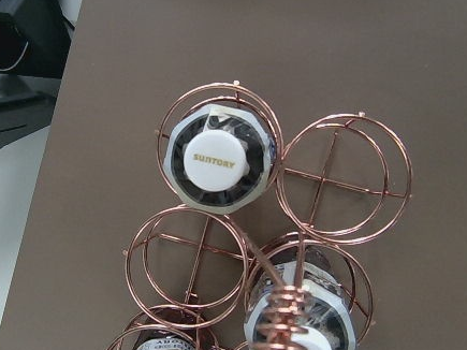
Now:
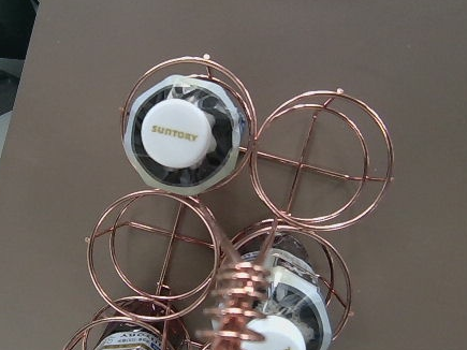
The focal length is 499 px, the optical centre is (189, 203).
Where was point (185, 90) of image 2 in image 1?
[220, 119]
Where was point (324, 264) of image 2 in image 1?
[345, 274]
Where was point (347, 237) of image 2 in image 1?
[367, 248]
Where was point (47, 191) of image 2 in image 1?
[82, 204]
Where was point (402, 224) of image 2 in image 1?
[420, 236]
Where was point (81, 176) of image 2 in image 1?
[113, 190]
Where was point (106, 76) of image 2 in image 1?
[138, 96]
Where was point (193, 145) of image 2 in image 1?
[231, 171]
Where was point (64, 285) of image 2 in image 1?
[98, 292]
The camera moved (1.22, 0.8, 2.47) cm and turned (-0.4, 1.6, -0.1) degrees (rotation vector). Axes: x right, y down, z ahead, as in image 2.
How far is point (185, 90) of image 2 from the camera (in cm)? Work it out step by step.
In image 1: (220, 119)
Lens distortion: small
Without the rotation = (220, 119) rotated by (0.4, -1.6, 0.1) degrees = (206, 116)
Disparity in y = 116 − 90 = 26 px
Pixels from centre = 116 − 203 = -87 px
Depth = (focal length × move down − pixels from centre × move ahead) / disparity = (499 × 0.8 − (-87) × 2.47) / 26 = (399.2 − (-214.89)) / 26 = 614.09 / 26 = 23.6 cm
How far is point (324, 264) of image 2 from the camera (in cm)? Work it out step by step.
In image 1: (345, 274)
Lens distortion: small
Without the rotation = (345, 274) rotated by (0.4, -1.6, 0.1) degrees = (330, 270)
Disparity in x = 330 − 324 = 6 px, too small to triangulate
Depth by eye ≈ 43.2 cm
